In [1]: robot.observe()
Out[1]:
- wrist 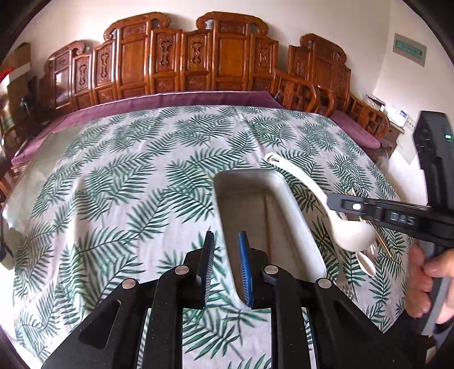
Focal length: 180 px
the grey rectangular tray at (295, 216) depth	25.3 cm
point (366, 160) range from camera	49.4 cm
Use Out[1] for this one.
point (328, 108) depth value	75.1 cm
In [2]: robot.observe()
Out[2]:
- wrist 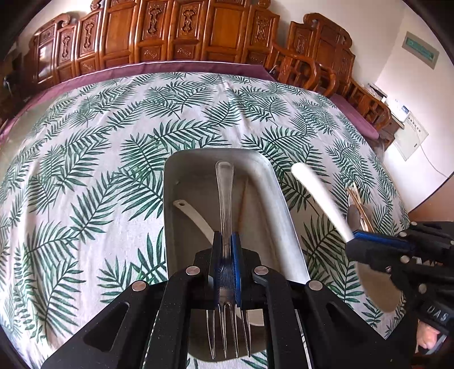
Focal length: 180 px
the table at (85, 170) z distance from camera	20.8 cm
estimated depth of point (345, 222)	10.9 cm
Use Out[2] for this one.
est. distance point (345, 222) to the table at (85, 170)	33.4 cm
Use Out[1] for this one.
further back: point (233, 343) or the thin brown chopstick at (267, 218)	the thin brown chopstick at (267, 218)
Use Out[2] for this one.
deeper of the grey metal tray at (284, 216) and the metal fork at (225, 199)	the grey metal tray
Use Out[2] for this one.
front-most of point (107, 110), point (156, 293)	point (156, 293)
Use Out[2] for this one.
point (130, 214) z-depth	19.2 cm
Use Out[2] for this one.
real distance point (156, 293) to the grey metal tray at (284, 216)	14.8 cm
